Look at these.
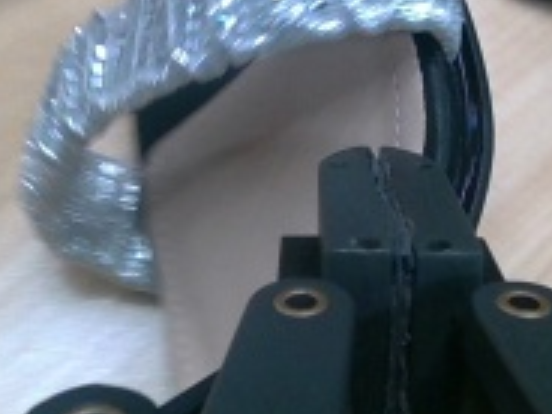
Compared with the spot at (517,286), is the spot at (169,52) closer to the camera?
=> nope
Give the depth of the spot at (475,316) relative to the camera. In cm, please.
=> 7.4 cm
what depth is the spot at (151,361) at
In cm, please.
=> 15.9 cm
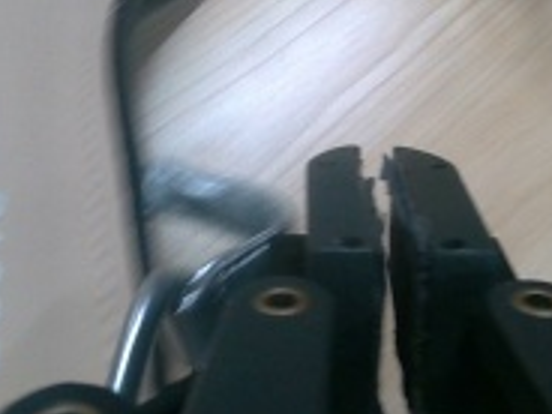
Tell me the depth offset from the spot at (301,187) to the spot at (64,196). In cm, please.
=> -5.4 cm
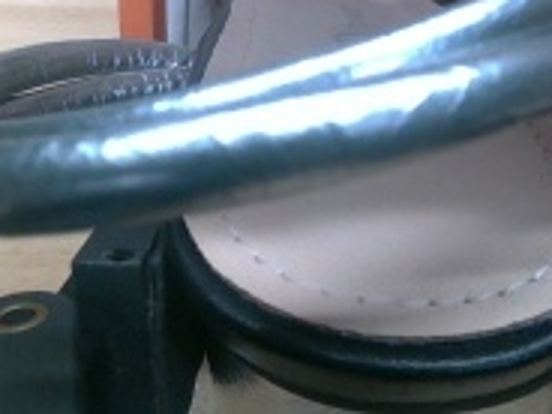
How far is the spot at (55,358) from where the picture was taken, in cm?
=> 6.8 cm
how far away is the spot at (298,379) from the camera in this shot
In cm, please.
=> 7.6 cm
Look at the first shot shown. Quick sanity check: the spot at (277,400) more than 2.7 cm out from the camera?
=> yep
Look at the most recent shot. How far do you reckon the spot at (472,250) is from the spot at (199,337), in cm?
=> 3.9 cm
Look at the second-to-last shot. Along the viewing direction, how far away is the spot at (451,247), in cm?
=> 8.4 cm
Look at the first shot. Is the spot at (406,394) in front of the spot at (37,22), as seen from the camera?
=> yep
